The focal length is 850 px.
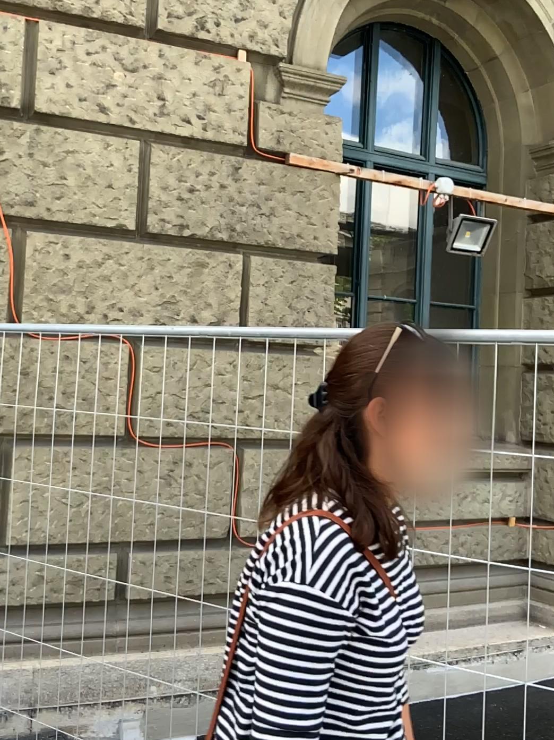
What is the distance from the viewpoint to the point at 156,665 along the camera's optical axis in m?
4.14

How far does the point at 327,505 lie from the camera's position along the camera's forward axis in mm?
1279

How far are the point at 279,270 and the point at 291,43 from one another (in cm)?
123

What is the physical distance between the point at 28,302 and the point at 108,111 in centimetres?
102

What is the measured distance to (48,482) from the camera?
4002 millimetres

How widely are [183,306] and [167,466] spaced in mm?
794

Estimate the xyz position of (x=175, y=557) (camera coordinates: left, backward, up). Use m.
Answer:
(0.50, -4.21, -0.92)

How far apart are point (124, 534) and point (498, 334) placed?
2.50m

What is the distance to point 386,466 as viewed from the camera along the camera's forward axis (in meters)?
1.33

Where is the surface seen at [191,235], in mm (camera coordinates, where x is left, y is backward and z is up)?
(433, -4290, 685)

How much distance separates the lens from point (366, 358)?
1316mm

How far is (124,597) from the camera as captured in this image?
4.14m

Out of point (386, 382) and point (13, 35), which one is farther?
point (13, 35)

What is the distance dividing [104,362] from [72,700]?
1.58 meters

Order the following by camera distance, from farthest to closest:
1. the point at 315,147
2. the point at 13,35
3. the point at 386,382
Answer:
the point at 315,147
the point at 13,35
the point at 386,382

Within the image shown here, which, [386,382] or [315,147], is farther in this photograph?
[315,147]

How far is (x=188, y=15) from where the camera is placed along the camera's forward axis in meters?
4.27

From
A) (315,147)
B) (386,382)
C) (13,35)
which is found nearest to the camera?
(386,382)

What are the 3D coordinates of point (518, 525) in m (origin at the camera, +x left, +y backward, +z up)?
(-0.63, -2.24, -0.40)

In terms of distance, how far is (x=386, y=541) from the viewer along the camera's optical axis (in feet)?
4.39

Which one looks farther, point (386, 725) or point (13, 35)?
point (13, 35)

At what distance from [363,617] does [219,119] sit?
11.5 ft

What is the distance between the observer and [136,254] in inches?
164
